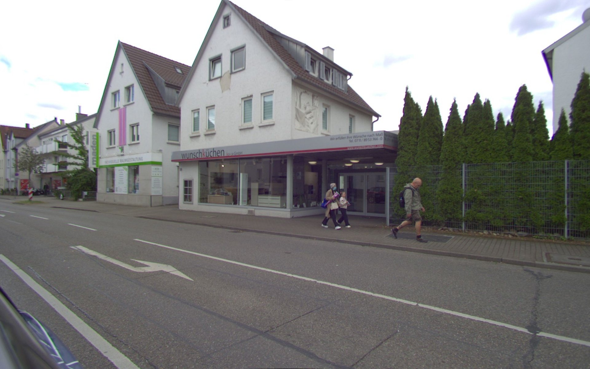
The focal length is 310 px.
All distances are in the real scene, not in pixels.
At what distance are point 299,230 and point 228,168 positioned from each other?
11.0 meters

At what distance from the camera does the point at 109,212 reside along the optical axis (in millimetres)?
18193

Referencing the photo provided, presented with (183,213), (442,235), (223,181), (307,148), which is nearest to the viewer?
(442,235)

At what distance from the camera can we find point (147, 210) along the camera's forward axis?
18.3 metres

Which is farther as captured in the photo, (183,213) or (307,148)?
(183,213)

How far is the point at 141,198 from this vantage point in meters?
22.5

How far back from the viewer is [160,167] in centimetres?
2230

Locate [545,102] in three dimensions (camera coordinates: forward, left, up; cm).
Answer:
(874, -728, 223)

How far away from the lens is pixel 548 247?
23.6 ft

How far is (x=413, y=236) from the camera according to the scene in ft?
29.0

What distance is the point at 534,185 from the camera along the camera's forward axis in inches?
340

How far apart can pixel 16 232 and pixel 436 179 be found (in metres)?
13.7

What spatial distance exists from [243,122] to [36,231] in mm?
9608

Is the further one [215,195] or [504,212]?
[215,195]

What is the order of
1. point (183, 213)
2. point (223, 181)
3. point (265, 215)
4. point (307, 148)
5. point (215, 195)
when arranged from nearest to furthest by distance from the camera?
1. point (307, 148)
2. point (265, 215)
3. point (183, 213)
4. point (215, 195)
5. point (223, 181)

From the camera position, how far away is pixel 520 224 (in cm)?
907

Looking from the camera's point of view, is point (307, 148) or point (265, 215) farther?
point (265, 215)

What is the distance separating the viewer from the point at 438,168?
10.3 meters

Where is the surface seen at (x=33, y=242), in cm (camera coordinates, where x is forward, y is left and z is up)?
(797, 669, -149)

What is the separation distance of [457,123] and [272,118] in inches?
317

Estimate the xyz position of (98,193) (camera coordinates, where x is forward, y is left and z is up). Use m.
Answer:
(27.40, 17.14, -0.89)

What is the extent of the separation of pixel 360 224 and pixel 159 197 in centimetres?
1621

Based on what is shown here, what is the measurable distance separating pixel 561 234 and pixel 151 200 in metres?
21.8
